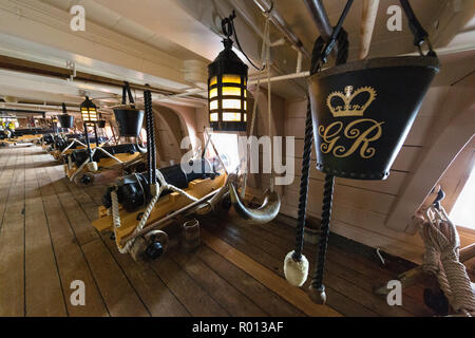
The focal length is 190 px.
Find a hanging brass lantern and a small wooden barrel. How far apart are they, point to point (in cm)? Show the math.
Hanging brass lantern: pixel (227, 88), depth ≈ 72.3 cm
Small wooden barrel: pixel (190, 236), depth ≈ 144.2 cm
Gap across the image ≈ 88.0 cm
Depth gap = 144.2 − 72.3 = 71.9 cm
Straight-line distance = √(gap across the image² + depth gap²) = √(88.0² + 71.9²) = 113.6 cm
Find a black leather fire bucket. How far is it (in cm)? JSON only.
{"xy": [366, 112], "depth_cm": 38.2}
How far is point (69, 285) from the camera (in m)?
1.13
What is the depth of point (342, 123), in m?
0.40
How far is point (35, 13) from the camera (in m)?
0.78
